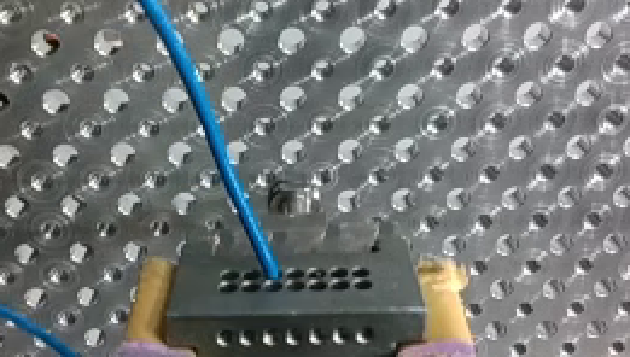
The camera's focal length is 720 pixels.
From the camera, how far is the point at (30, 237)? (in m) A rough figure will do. 0.27 m, roughly.
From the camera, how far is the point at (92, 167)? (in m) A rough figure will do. The point at (92, 167) sits about 0.26 m away.
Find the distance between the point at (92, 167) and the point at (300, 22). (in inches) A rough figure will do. ~4 in
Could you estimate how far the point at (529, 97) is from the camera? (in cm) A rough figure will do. About 25 cm from the camera.
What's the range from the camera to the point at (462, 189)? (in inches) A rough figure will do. About 11 in from the camera.
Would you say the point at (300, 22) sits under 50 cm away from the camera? Yes.
